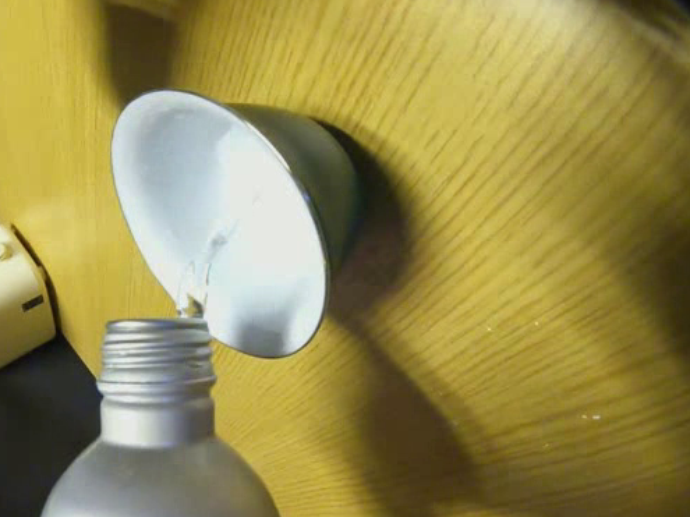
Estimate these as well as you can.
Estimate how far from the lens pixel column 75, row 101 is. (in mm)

Depth: 242 mm.

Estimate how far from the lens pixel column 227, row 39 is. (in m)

Roughly 0.158 m.

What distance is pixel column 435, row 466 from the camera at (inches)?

Close to 7.8 in.

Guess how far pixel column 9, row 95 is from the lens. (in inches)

11.9 in.

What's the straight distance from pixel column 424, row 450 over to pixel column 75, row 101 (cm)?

Approximately 30.8 cm.

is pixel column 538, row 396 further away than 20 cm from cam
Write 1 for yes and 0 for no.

0

